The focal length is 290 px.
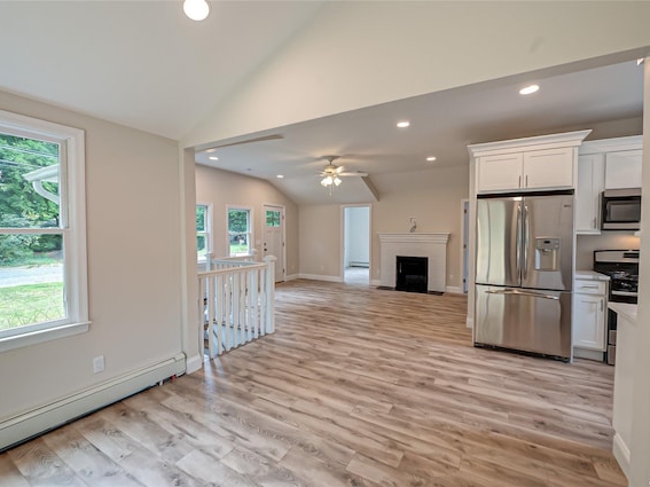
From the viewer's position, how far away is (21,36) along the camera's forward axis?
1566 mm

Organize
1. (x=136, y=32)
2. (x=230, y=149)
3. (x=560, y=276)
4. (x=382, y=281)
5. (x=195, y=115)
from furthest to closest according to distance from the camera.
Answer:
1. (x=382, y=281)
2. (x=230, y=149)
3. (x=560, y=276)
4. (x=195, y=115)
5. (x=136, y=32)

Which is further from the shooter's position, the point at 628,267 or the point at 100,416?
the point at 628,267

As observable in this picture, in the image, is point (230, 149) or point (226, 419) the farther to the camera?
point (230, 149)

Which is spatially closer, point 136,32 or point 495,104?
point 136,32

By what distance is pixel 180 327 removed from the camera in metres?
2.85

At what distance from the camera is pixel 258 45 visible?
213 centimetres

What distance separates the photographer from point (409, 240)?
701 centimetres

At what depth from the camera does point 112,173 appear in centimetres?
228

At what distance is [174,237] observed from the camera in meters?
2.75

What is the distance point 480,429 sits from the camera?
6.64 ft

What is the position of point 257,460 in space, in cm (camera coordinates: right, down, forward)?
(-41, 132, 175)

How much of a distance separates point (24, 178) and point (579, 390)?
4.69 meters

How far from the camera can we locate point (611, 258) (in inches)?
134

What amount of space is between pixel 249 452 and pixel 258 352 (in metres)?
1.54

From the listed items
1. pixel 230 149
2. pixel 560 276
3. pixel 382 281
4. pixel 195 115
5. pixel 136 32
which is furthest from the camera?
pixel 382 281

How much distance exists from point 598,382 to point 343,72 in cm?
351

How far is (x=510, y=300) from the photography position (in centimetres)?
326

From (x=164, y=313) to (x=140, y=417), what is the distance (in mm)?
863

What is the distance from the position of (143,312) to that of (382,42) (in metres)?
2.81

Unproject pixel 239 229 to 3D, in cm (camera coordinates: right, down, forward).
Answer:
(-208, -33, 689)

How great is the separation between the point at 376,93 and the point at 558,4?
93 cm

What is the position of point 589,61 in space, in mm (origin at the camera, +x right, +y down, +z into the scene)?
(1274, -877, 1384)
